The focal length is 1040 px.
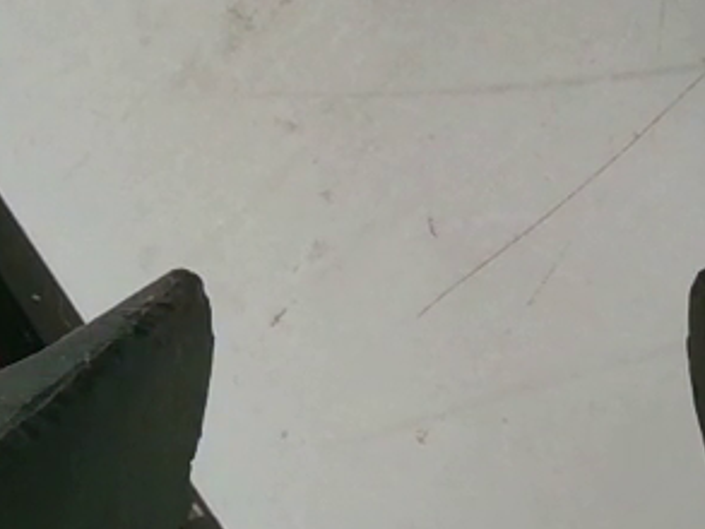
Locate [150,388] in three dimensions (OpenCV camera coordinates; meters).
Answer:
(-0.023, 0.014, 0.125)

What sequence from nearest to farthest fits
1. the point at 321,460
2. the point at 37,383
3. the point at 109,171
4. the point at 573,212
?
the point at 37,383 → the point at 573,212 → the point at 321,460 → the point at 109,171

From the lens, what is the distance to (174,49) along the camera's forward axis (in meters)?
0.350

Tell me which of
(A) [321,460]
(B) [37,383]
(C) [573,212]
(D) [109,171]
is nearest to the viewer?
(B) [37,383]

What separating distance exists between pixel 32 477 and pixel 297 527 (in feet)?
0.815

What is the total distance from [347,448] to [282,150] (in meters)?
0.096

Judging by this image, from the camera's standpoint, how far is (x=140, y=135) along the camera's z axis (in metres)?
0.355

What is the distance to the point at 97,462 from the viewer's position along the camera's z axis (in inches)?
4.24

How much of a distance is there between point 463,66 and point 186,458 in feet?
0.648

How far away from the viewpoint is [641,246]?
0.962 feet

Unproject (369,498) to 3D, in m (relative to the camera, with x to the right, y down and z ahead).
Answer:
(0.006, 0.070, 0.324)

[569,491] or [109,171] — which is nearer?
[569,491]

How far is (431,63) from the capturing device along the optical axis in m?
0.317

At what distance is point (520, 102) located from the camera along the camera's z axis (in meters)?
0.306

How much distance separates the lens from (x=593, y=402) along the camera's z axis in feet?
0.980

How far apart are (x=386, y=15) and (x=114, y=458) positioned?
0.767ft

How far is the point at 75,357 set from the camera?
0.370 feet

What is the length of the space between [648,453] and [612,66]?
0.367 ft

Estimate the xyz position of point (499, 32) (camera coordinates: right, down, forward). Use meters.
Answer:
(0.045, -0.071, 0.309)

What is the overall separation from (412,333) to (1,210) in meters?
0.161

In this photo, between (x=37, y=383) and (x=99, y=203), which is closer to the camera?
(x=37, y=383)

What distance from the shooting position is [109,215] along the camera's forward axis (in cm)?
35.9
